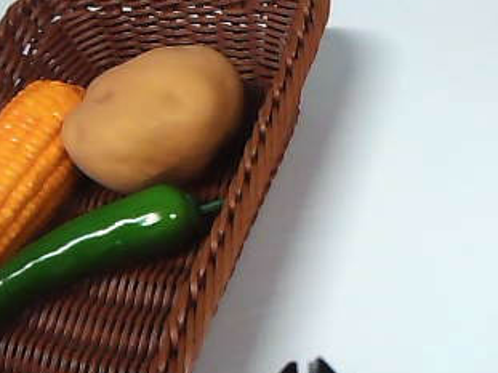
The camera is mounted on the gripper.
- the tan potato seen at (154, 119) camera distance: 0.329 m
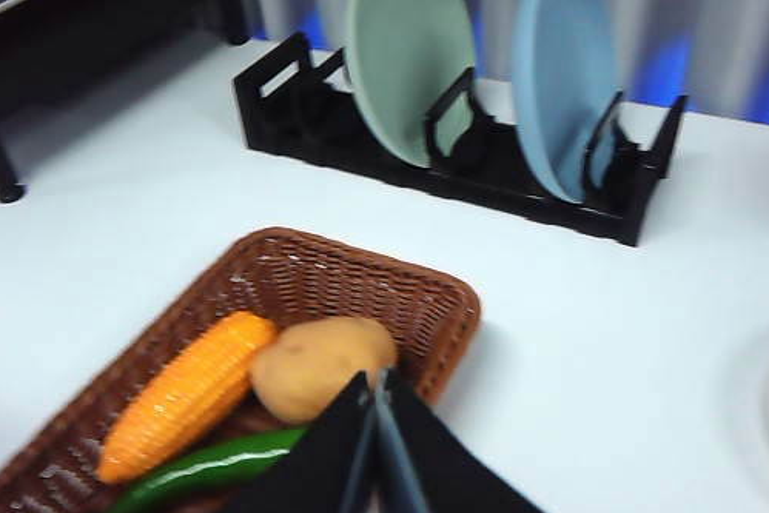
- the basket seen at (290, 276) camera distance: 0.515 m
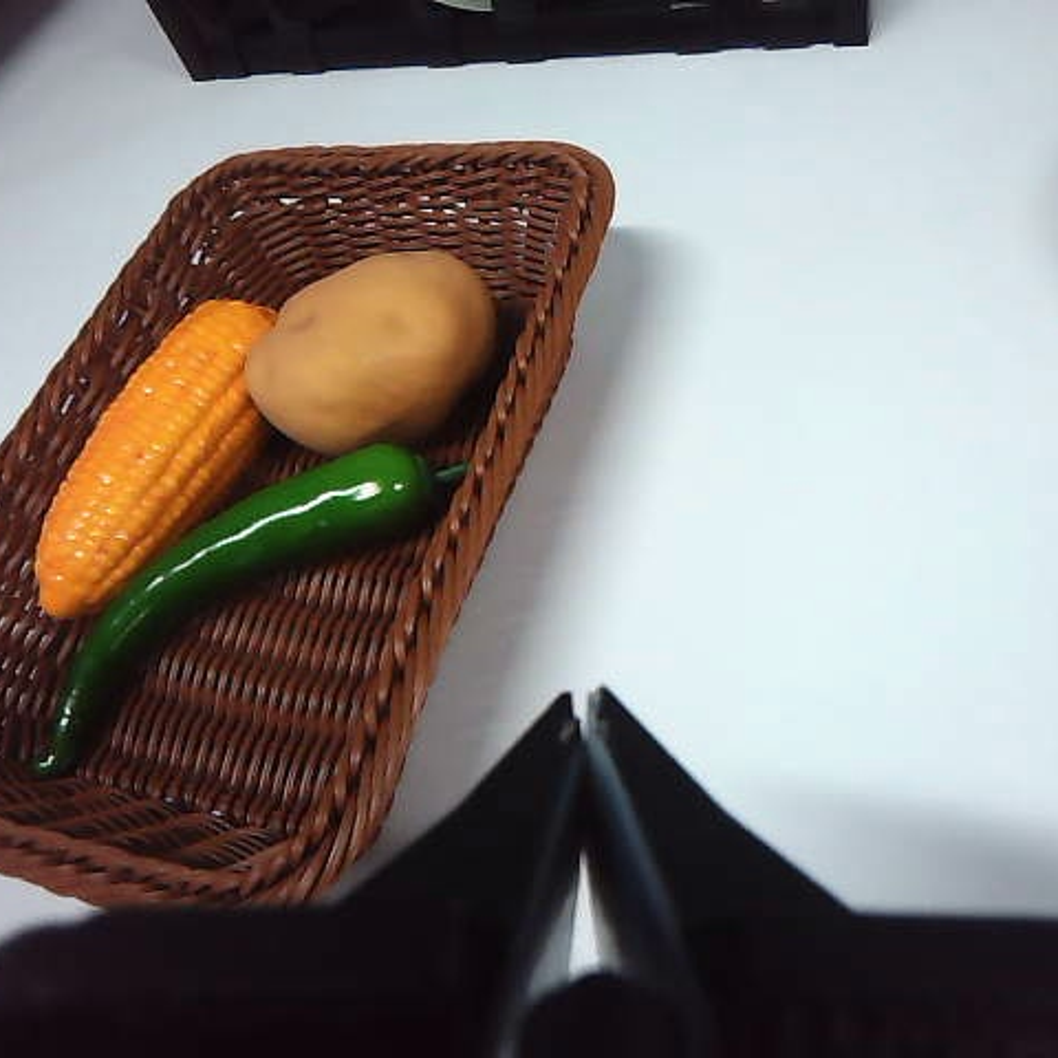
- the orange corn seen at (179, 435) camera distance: 0.345 m
